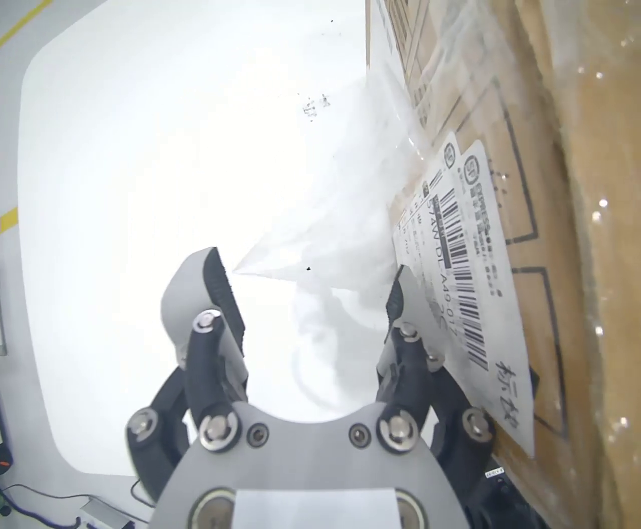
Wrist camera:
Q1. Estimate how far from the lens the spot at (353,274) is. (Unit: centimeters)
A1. 20.2cm.

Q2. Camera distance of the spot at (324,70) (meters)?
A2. 0.212m.

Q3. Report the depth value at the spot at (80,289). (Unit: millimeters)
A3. 258mm.

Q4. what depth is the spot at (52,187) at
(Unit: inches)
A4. 10.7in.

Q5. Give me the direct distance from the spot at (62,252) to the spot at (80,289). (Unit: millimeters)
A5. 54mm.

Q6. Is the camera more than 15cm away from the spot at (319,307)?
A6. Yes.

